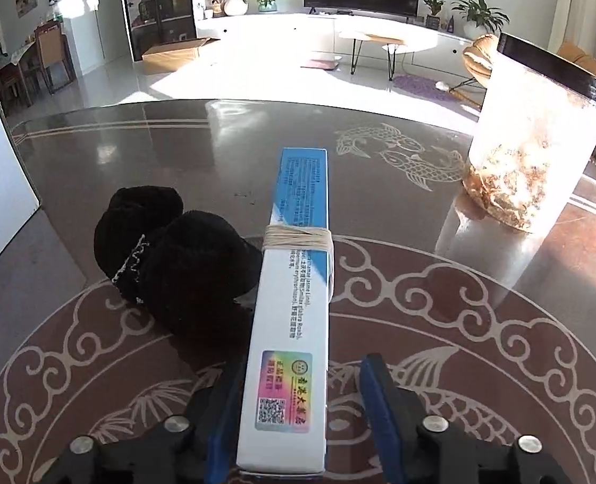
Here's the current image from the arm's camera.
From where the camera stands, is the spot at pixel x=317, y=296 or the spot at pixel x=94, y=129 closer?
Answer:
spot at pixel x=317, y=296
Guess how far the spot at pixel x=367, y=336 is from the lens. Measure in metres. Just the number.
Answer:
0.135
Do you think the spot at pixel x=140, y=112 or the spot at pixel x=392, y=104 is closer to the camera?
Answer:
spot at pixel x=140, y=112
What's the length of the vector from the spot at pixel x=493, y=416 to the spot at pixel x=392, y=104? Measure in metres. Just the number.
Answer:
1.869
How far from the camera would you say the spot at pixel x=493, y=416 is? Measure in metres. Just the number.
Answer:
0.105
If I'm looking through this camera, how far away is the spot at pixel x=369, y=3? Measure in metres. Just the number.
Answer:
1.995
